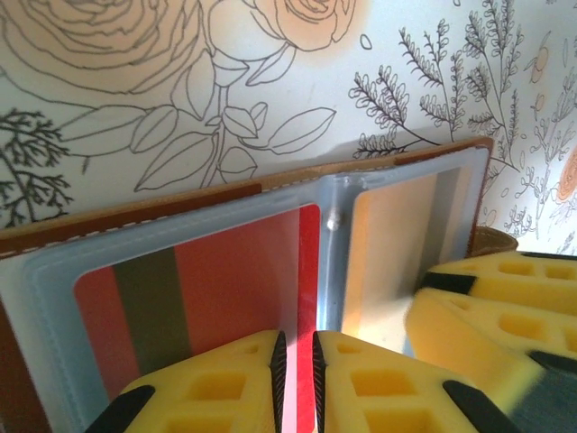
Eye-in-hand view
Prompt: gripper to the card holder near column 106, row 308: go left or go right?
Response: left

